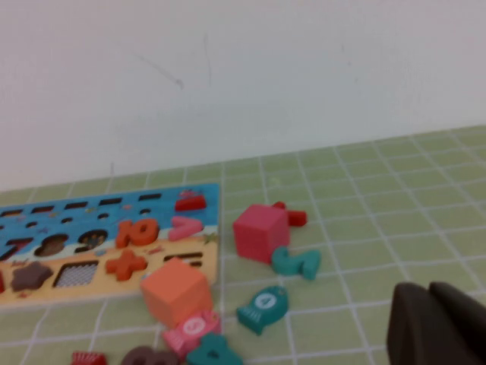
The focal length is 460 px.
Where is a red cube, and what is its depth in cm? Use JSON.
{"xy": [260, 230], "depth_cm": 38.9}
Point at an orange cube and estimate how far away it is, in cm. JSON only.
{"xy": [174, 293], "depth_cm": 32.8}
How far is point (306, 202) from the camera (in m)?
0.49
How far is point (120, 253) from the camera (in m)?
0.44
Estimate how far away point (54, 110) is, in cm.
58.3
